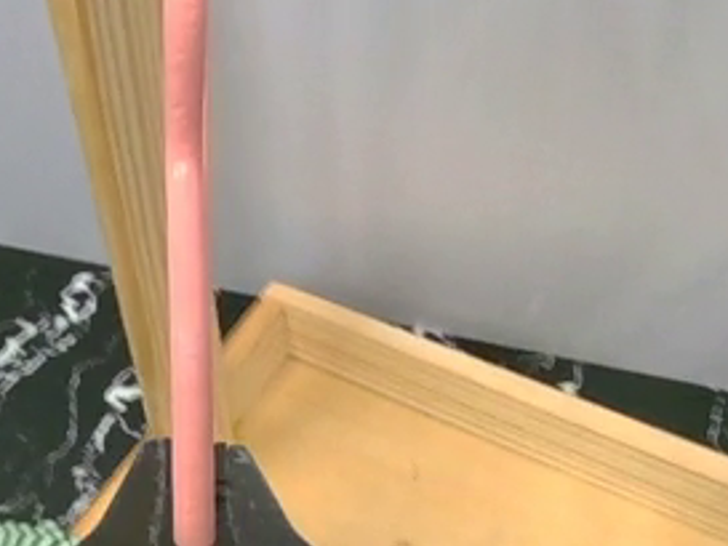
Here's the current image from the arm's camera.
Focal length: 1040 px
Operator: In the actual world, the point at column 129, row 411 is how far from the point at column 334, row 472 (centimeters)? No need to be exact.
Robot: ~13 centimeters
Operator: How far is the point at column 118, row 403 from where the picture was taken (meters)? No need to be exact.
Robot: ~0.62 meters
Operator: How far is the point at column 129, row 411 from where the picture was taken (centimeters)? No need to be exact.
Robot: ~62 centimeters
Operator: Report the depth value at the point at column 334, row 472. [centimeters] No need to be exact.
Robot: ~58 centimeters
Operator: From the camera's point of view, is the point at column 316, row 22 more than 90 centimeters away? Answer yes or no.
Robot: no
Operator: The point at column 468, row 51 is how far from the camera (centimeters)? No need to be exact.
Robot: ~51 centimeters
